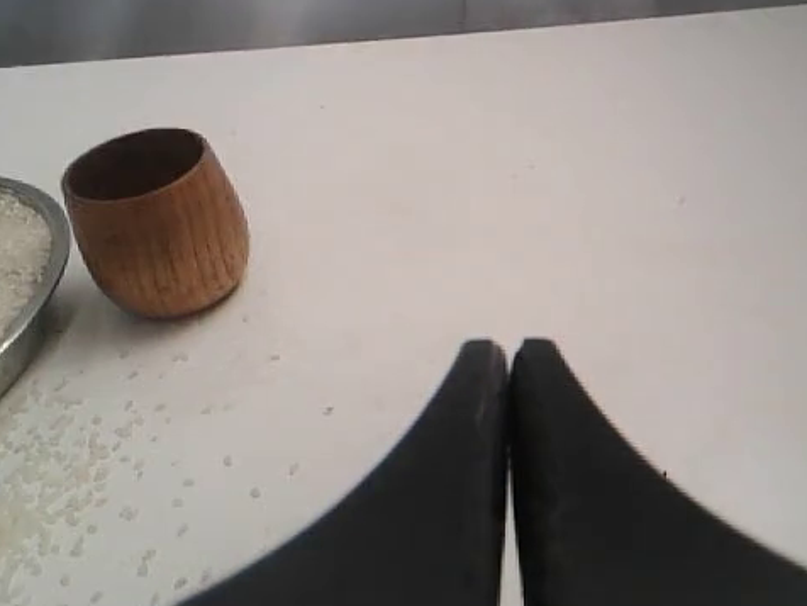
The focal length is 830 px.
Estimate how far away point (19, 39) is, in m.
0.874
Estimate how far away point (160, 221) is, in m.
0.377
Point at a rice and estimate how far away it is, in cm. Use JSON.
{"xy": [0, 238], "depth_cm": 42.2}
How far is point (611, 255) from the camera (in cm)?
43.3
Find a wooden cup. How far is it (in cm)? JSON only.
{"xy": [160, 224], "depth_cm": 37.8}
